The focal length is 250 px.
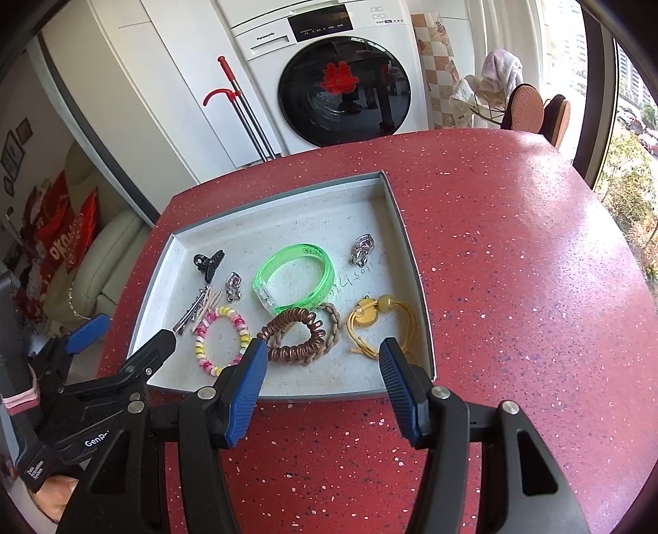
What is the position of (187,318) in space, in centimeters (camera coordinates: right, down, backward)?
(-14.6, 4.1, -24.5)

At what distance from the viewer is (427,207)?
0.247m

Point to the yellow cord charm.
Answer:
[380,320]

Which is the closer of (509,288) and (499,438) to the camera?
(499,438)

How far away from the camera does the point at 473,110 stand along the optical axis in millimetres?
534

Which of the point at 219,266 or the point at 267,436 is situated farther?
the point at 219,266

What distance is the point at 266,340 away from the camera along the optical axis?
0.198 meters

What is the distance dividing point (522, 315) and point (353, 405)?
15.4 cm

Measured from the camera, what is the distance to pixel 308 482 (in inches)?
5.52

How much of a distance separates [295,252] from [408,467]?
8.23 inches

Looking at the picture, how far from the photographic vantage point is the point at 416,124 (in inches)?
33.21

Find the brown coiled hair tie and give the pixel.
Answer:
(298, 334)

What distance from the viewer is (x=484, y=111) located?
503mm

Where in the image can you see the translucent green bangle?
(294,279)

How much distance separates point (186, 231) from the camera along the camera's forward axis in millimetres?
307

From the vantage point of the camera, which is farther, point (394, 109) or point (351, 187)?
point (394, 109)

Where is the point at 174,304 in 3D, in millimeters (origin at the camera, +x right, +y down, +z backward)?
(-184, 31, -277)

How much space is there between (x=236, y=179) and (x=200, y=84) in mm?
727

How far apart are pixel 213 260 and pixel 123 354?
205 millimetres

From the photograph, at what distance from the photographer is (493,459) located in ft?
0.160
